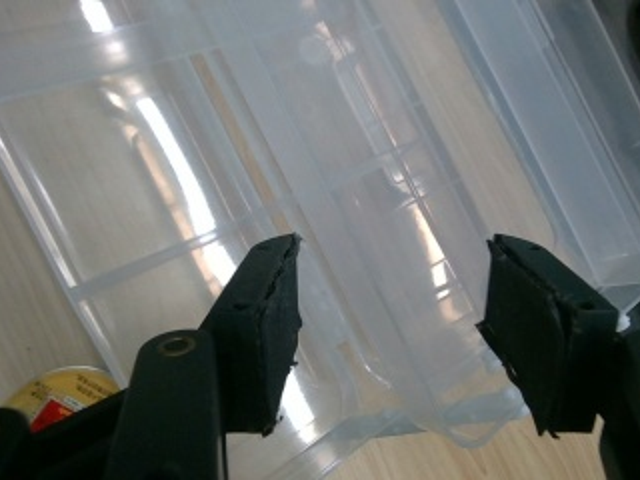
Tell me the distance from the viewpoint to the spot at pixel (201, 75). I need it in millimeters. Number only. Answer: 326
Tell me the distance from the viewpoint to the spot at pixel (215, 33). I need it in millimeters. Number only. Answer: 334
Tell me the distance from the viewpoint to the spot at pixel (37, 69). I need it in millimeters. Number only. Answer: 295
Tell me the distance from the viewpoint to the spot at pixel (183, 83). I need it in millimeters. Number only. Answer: 322
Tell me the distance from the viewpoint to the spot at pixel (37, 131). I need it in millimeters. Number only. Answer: 288
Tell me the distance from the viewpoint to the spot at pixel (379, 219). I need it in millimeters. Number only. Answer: 343
